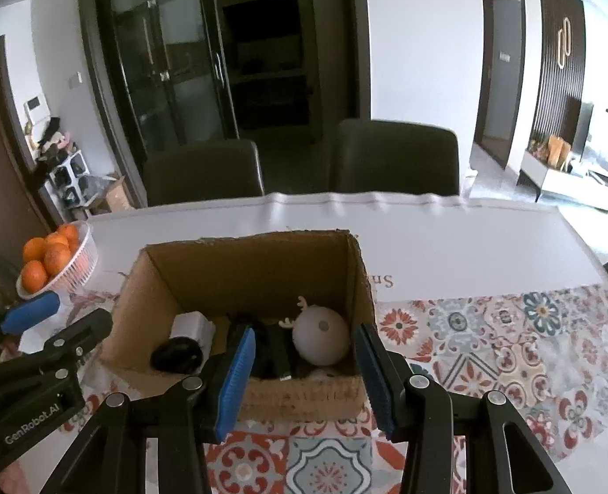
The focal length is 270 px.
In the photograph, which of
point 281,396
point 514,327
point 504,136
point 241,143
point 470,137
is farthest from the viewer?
point 504,136

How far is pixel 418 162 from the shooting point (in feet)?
2.264

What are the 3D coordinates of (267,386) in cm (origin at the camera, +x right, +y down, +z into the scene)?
(-2.4, 9.0, 15.9)

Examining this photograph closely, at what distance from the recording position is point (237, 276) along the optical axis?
0.299 m

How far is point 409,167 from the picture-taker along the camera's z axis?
70.1 centimetres

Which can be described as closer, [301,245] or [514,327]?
[301,245]

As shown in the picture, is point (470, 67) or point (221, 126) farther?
point (221, 126)

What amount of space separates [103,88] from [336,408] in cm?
189.3

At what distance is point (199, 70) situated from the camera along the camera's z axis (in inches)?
46.13

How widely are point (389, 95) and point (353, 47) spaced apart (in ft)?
1.012

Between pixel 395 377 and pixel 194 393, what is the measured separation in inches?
2.55

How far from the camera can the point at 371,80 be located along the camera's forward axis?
1085mm

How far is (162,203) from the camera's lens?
0.691 meters

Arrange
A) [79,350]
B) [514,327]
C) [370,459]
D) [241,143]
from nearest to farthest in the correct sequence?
[79,350] → [370,459] → [514,327] → [241,143]

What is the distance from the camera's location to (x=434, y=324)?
33.7 cm

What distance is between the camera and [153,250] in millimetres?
273

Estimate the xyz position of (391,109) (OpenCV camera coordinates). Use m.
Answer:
(0.430, -0.688, 1.176)

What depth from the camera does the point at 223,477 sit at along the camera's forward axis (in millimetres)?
208

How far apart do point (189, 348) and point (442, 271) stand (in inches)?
15.31

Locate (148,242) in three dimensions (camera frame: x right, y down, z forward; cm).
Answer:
(-34.6, -1.5, 53.7)

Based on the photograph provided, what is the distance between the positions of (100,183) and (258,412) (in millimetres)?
1833

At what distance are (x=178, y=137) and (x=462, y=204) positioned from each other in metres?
1.573
